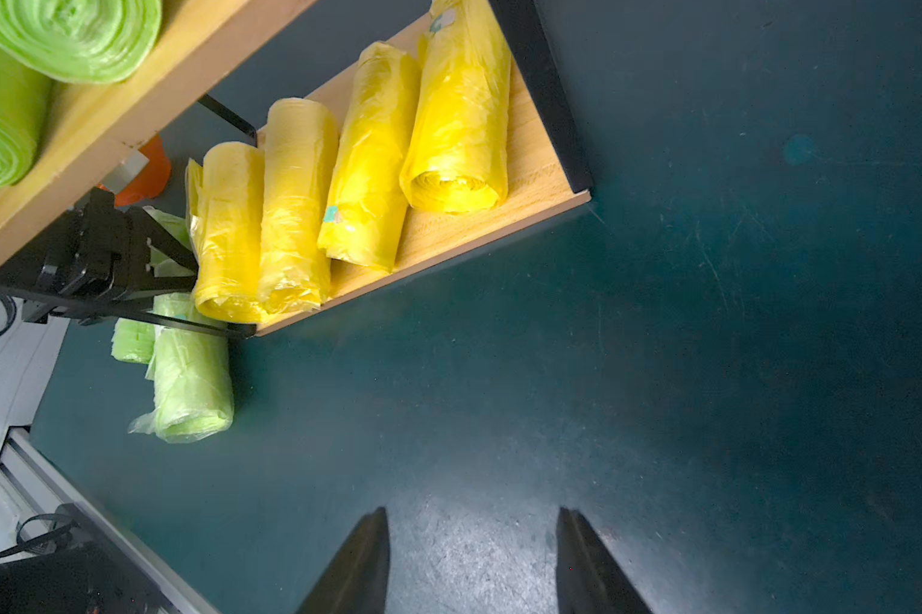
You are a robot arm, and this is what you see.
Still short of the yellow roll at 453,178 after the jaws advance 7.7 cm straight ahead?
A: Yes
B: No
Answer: A
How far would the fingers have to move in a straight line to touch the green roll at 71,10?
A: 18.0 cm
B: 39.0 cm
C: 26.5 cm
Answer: A
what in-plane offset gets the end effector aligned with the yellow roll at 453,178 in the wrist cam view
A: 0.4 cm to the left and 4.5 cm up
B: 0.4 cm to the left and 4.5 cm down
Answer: A
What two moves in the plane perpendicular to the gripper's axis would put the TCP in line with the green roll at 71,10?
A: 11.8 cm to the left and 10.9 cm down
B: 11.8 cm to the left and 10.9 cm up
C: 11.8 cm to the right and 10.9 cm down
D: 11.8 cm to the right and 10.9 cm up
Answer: B
